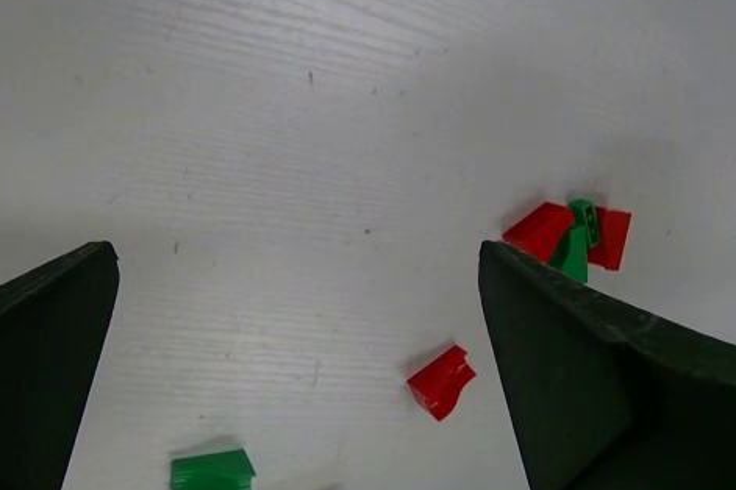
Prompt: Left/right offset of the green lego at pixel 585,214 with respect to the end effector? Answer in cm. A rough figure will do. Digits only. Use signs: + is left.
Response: -14

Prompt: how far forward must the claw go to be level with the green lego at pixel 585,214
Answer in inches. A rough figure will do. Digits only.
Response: 4

